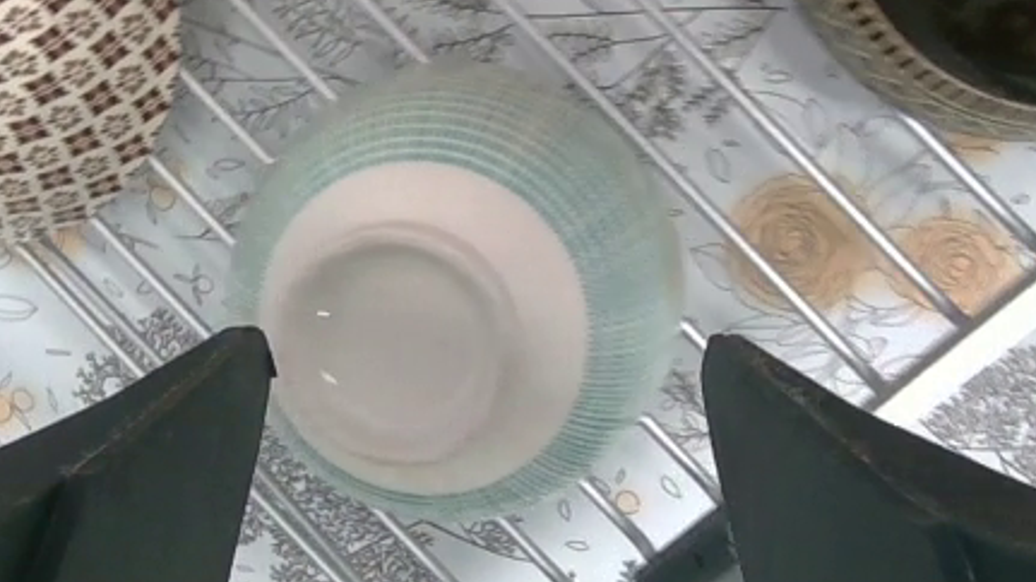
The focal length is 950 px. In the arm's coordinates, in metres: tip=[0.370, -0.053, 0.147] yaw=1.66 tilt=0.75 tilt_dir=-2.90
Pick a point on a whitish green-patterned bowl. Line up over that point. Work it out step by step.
Whitish green-patterned bowl: at (457, 263)
Going straight down, the gripper lands at: (499, 326)
Offset right in the picture: about -0.007 m
Offset up in the picture: about 0.012 m
Picture right, in the arm's axes = (cos(yaw), sin(yaw)) = (cos(1.66), sin(1.66)) = (-0.089, 0.996)
Picture up, in the arm's axes = (-sin(yaw), cos(yaw)) = (-0.996, -0.089)
Move = offset right * picture right + offset up * picture up = -0.007 * (-0.089, 0.996) + 0.012 * (-0.996, -0.089) = (-0.011, -0.008) m
New position = tip + move = (0.370, -0.053) + (-0.011, -0.008) = (0.359, -0.061) m
Length of the move = sqrt((-0.011)^2 + (-0.008)^2) = 0.014 m
Already lined up (within 0.02 m)? 0.014 < 0.02, so yes
